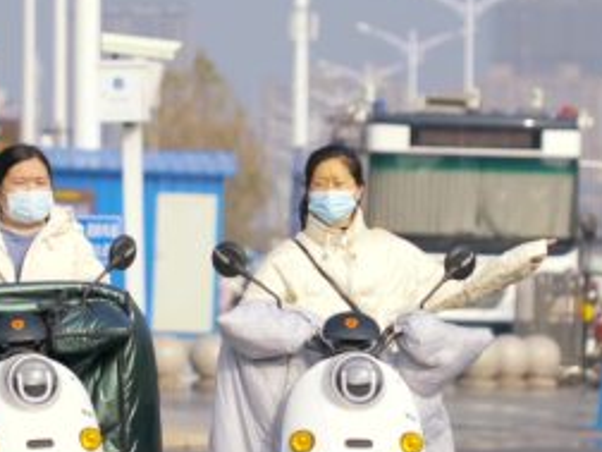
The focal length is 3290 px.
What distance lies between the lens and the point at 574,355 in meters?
43.9

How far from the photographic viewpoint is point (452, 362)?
1179cm

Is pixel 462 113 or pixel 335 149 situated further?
pixel 462 113

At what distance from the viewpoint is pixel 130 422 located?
12.2 metres

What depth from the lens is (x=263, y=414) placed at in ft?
38.8

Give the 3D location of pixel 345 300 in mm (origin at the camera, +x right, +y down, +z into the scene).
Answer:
(162, 272, 12103)

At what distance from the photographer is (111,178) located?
39.4 metres

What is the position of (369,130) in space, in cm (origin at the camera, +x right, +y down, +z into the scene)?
(90, -126, 4344)

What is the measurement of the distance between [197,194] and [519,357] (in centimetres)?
465

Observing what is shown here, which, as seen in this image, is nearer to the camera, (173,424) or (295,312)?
(295,312)

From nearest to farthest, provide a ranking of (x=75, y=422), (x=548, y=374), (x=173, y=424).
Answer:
(x=75, y=422)
(x=173, y=424)
(x=548, y=374)

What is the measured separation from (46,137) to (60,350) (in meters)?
56.8

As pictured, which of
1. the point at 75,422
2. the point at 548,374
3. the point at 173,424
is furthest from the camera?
the point at 548,374

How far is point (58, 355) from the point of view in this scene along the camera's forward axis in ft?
39.4

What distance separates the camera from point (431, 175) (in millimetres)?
43340

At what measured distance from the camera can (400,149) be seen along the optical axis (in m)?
43.2

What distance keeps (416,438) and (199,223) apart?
3105 centimetres

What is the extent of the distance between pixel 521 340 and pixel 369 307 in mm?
30129

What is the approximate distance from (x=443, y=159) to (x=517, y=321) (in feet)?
12.0

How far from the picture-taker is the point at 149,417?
12263 millimetres

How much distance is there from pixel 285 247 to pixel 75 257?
93cm

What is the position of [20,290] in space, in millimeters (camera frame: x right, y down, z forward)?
(-1028, 236, 12037)
